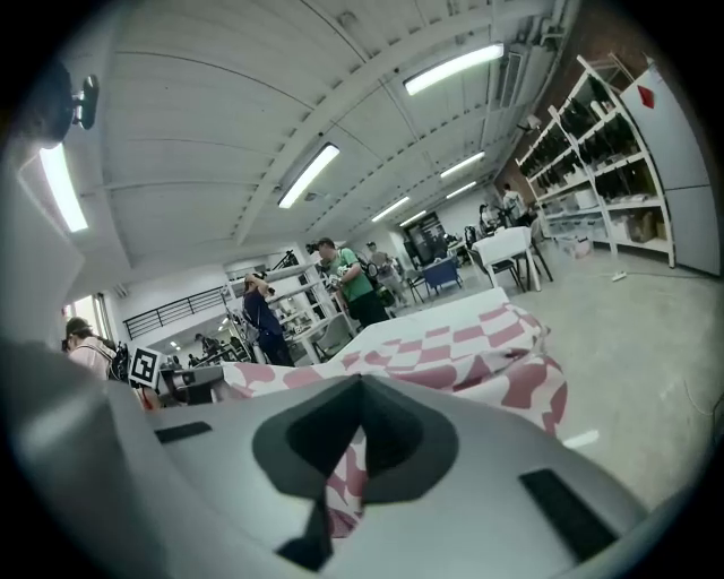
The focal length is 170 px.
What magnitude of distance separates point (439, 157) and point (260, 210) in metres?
4.181

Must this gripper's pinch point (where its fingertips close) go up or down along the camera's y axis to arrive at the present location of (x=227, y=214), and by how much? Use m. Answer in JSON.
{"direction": "up", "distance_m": 1.266}

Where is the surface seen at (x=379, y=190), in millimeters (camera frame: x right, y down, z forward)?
(400, -2524, 3986)

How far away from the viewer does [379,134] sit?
2090mm

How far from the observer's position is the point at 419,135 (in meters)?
2.364

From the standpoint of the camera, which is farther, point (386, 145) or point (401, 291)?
point (401, 291)

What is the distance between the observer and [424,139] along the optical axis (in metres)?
2.507

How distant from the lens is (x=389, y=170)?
10.523 feet

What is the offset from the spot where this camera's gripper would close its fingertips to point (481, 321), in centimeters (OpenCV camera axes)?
(36.5, 4.7, 34.8)

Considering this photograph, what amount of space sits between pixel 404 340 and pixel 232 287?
2633mm

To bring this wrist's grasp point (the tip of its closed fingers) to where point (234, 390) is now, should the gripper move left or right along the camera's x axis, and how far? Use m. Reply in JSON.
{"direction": "left", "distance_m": 0.224}

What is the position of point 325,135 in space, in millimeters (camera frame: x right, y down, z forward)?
(-508, -2027, 1756)

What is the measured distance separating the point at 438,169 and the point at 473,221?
196.5 cm

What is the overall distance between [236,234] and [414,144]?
3.775 m

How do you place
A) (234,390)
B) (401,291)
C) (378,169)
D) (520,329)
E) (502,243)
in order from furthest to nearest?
(401,291) > (378,169) > (502,243) > (520,329) > (234,390)

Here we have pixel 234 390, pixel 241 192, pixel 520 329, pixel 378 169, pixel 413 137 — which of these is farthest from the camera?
pixel 378 169

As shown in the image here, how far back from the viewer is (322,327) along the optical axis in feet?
7.223

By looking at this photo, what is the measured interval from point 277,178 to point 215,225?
1464 millimetres

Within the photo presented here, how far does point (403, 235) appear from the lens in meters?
5.234

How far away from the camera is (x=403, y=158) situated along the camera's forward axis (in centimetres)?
294.4

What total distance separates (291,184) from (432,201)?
4.347 metres

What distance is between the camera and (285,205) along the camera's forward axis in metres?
2.275

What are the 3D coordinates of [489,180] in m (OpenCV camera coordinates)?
(3.960, -3.439, 4.106)

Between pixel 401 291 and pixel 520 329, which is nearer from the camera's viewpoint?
pixel 520 329

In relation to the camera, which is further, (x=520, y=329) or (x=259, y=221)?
(x=259, y=221)

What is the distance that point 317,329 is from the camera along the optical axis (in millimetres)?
2141

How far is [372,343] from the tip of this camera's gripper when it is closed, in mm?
639
